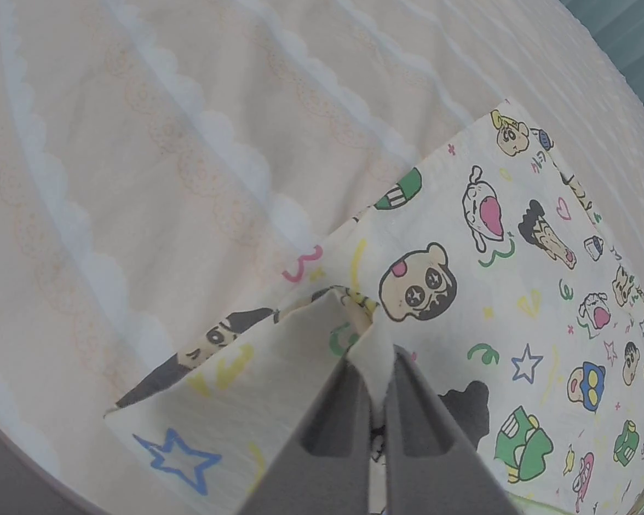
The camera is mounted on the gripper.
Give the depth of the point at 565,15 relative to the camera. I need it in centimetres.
Roughly 41.2 centimeters.
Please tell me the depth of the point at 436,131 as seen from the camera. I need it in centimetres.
Roughly 16.3 centimeters.
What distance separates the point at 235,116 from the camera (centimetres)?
Roughly 13.1 centimeters.
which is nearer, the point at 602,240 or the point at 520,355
The point at 520,355.
